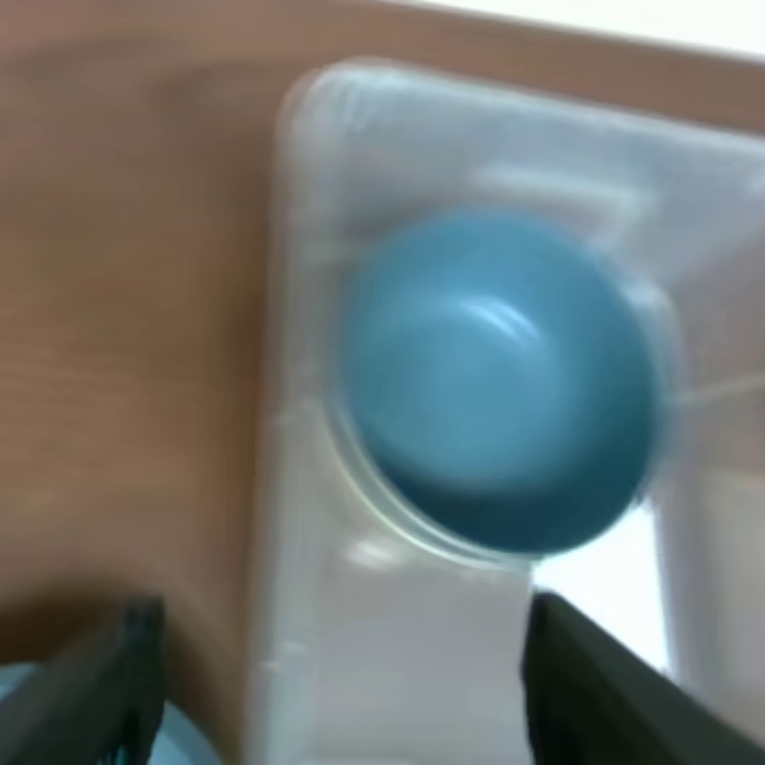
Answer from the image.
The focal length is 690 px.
Prompt: How far should the end effector advance along its axis to be level with the container at 727,222?
(A) 193 millimetres (B) 125 millimetres (C) 296 millimetres (D) 456 millimetres
Response: C

Prompt: how far from the blue bowl at 496,362 are the gripper tips right now
(A) 55 millimetres (B) 304 millimetres (C) 97 millimetres (D) 172 millimetres
Response: B

Prompt: how much left or right till im lined up with the container at 727,222
(A) 214 millimetres to the right (B) 214 millimetres to the left
Response: A

